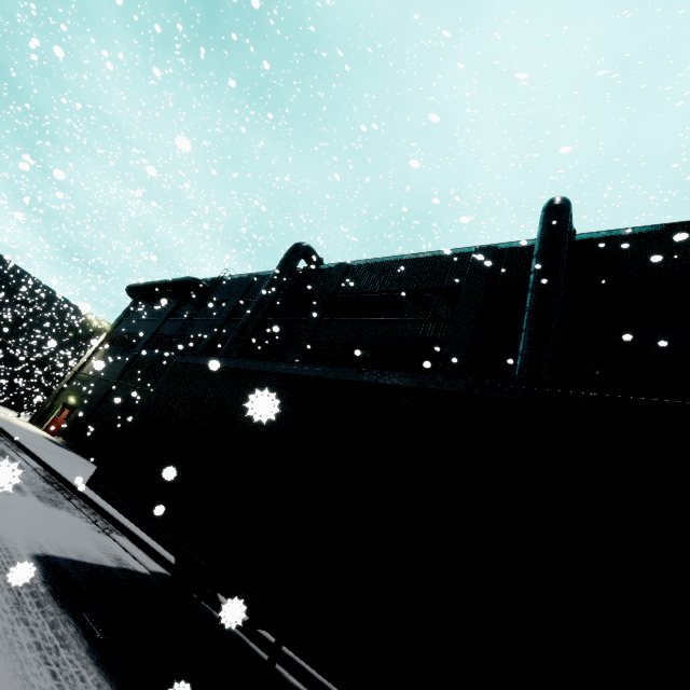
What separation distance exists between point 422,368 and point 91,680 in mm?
11697

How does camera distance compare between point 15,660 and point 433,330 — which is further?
point 433,330

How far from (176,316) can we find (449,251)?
972 inches

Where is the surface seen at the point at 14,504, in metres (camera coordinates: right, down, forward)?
(-7.42, 3.57, 7.75)

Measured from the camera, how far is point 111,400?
23.7 meters

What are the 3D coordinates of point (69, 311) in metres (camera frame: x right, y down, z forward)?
(-39.95, -4.92, 50.03)

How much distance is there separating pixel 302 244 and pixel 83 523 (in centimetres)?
1680

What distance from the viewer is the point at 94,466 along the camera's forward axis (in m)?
18.8

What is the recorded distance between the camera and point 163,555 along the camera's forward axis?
310 inches

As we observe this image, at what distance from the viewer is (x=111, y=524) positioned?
9297 mm

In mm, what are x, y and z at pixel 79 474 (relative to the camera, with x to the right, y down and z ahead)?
(-10532, 5148, 13672)

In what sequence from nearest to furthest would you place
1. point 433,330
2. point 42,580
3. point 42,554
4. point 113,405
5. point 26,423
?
point 42,580 < point 42,554 < point 433,330 < point 113,405 < point 26,423

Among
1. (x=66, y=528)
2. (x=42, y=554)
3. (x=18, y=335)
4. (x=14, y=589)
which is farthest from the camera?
(x=18, y=335)

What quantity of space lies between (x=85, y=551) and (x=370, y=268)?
52.7ft

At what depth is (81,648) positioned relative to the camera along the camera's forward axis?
388cm

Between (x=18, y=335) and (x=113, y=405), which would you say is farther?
(x=18, y=335)

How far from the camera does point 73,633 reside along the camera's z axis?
4.08 m

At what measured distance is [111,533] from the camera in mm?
8602

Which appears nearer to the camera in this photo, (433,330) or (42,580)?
(42,580)

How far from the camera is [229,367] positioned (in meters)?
6.11

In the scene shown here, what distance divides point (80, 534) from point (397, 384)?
8.38 meters

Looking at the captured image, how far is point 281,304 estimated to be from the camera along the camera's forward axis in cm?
2120

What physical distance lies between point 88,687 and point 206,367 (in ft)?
14.1
